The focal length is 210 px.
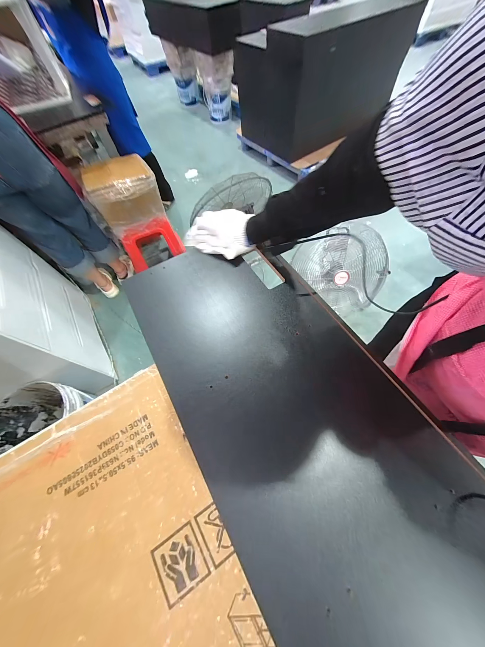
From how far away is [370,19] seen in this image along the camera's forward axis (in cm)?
130.1

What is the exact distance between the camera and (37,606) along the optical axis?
0.866 ft

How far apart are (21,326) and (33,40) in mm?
1068

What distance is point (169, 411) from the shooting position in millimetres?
368

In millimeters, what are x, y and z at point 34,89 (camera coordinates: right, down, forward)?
(-824, -924, 833)

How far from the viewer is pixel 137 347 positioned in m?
1.196

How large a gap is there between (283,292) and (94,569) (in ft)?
1.698

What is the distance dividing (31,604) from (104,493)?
12.6 cm

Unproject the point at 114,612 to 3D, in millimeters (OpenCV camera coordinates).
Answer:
(-159, 359, 262)

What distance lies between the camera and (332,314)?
0.430 meters

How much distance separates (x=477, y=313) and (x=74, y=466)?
2.175 feet

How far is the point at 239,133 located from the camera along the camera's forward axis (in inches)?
78.29

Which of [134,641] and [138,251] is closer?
[134,641]

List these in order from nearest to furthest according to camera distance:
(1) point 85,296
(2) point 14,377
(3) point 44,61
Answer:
(2) point 14,377, (3) point 44,61, (1) point 85,296

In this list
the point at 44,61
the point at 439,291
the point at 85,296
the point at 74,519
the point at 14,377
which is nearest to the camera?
the point at 74,519

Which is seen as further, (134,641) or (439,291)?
(439,291)

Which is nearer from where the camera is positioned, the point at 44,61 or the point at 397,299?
the point at 44,61

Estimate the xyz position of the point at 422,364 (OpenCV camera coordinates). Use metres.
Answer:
(0.367, 0.084, 0.429)

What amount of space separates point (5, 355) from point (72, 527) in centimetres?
68.2

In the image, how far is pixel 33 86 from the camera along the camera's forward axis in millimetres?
825

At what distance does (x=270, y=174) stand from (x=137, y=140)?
3.777 ft

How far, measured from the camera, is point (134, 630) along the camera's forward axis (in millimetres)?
254

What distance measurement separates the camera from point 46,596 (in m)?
0.268
